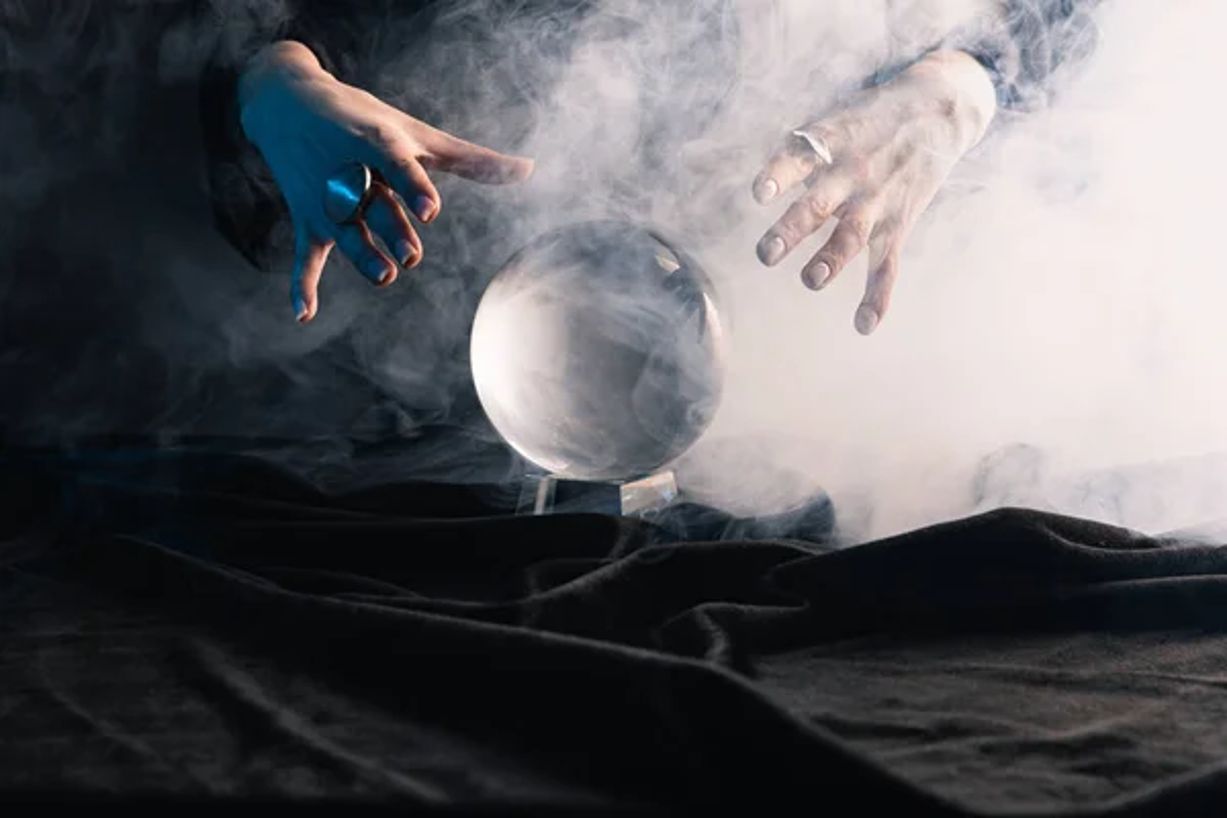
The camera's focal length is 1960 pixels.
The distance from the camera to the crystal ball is 1.12 meters.
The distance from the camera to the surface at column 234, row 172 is 1.37 meters.
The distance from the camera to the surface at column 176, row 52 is 1.39 meters.
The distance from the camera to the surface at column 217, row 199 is 1.39 meters.
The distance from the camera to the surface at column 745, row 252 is 1.44 meters.
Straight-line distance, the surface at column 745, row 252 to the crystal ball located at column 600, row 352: 0.35 meters.
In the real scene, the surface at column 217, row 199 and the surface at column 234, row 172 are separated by 0.03 meters, point to point.
